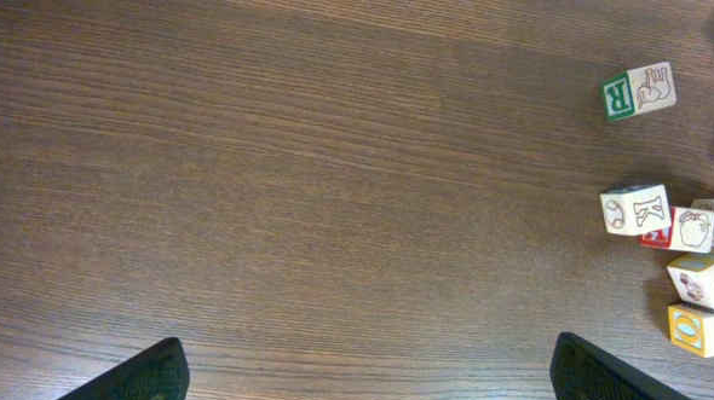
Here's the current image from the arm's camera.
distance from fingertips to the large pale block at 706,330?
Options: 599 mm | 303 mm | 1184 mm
303 mm
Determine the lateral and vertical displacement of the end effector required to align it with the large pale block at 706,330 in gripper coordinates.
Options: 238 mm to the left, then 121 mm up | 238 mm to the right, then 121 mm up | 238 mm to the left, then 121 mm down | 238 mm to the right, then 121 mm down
238 mm to the right, then 121 mm down
